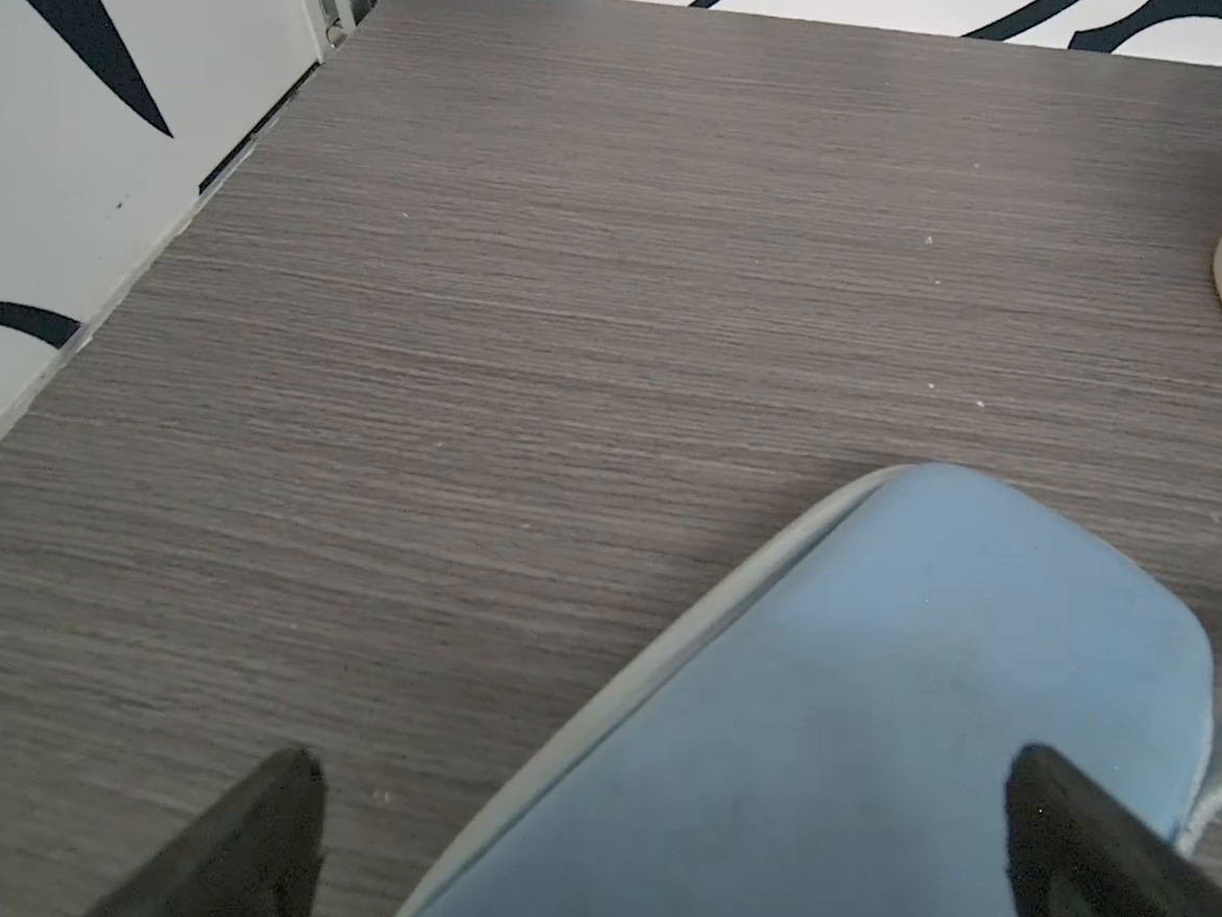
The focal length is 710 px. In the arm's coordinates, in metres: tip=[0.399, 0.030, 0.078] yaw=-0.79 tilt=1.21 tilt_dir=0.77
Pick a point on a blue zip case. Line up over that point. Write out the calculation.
Blue zip case: at (823, 746)
Where the gripper would land: (633, 853)
Gap right in the picture: about 0.032 m
Gap up in the picture: about 0.014 m
Picture right, in the arm's axes = (cos(yaw), sin(yaw)) = (cos(-0.79), sin(-0.79)) = (0.704, -0.710)
Picture up, in the arm's axes = (-sin(yaw), cos(yaw)) = (0.710, 0.704)
Move = gap right * picture right + gap up * picture up = 0.032 * (0.704, -0.710) + 0.014 * (0.710, 0.704) = (0.032, -0.013) m
New position = tip + move = (0.399, 0.030) + (0.032, -0.013) = (0.431, 0.017) m
Distance to move = sqrt(0.032^2 + (-0.013)^2) = 0.035 m
Lined up before the move (within 0.02 m)? 0.035 >= 0.02, so no
